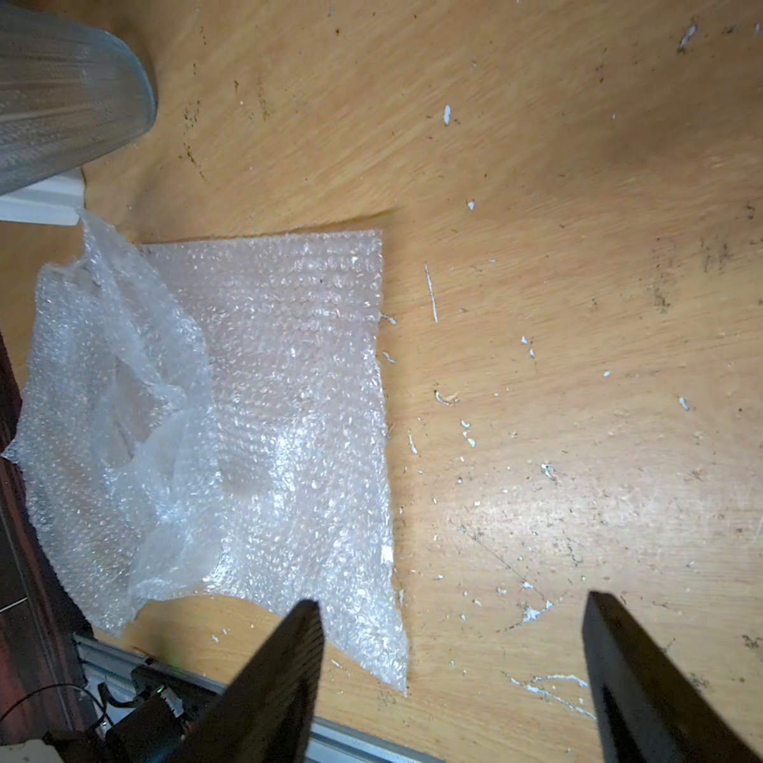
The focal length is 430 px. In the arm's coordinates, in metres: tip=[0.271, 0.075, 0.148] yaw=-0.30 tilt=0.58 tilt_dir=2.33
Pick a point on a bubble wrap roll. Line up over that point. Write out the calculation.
Bubble wrap roll: pixel (244, 496)
Spot straight below the gripper: (583, 437)
Error right in the image ≈ -0.281 m
Error up in the image ≈ -0.100 m
Image right, in the arm's axes = (cos(yaw), sin(yaw)) = (cos(-0.30), sin(-0.30)) = (0.955, -0.296)
Image up, in the arm's axes = (-sin(yaw), cos(yaw)) = (0.296, 0.955)
Move = error right × image right + error up × image up = -0.281 × (0.955, -0.296) + (-0.100) × (0.296, 0.955) = (-0.298, -0.012) m
Goal = tip + move = (0.271, 0.075) + (-0.298, -0.012) = (-0.027, 0.063) m
Length of the move = √((-0.298)² + (-0.012)²) = 0.298 m
Already lined up (within 0.02 m)? 0.298 ≥ 0.02, so no
